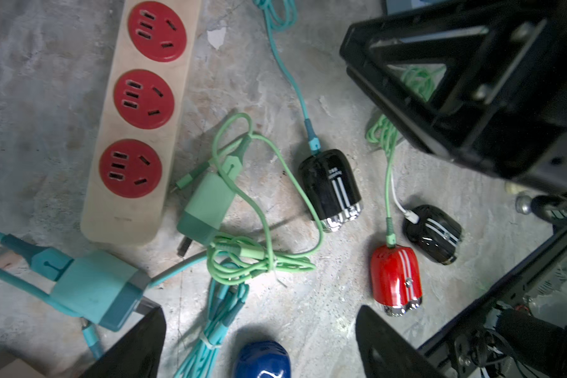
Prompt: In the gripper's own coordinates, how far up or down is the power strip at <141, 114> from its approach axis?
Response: Up: 6.7 cm

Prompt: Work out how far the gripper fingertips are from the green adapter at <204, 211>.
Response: Approx. 8.3 cm

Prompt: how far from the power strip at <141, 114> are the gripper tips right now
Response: Approx. 14.0 cm

